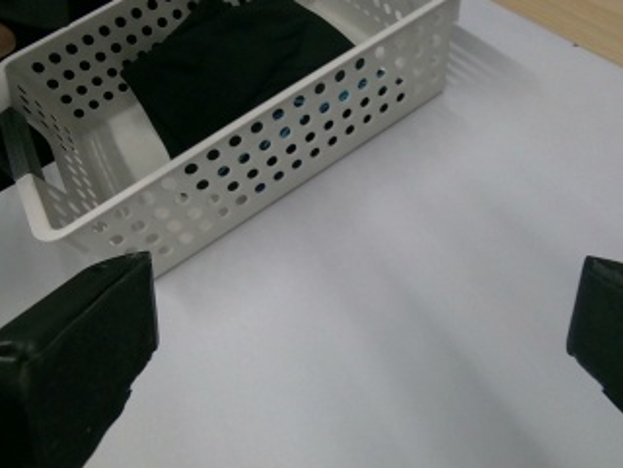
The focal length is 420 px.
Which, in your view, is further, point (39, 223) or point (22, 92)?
point (22, 92)

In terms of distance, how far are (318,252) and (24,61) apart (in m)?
0.275

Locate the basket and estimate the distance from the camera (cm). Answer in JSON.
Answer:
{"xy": [226, 176], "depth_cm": 26.0}

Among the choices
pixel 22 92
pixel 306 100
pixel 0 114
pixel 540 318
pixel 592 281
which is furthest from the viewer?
pixel 22 92

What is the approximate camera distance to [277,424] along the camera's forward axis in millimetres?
229

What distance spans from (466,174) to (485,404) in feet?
0.475

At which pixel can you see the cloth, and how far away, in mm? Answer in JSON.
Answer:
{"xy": [226, 59], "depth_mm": 357}

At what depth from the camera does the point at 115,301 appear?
0.242 feet

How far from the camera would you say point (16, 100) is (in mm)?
305

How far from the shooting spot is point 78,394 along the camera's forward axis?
0.065 meters

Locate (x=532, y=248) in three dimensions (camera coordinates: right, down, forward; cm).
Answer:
(12.9, 0.9, 24.5)

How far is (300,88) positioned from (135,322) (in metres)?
0.187

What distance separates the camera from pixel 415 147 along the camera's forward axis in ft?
0.993

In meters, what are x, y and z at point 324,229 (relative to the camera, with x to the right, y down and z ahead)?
(0.009, -0.003, 0.286)

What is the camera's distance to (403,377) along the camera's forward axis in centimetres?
22.5

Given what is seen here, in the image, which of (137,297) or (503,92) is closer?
(137,297)

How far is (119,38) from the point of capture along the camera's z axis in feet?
1.160

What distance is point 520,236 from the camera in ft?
0.818

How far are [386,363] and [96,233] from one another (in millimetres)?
174
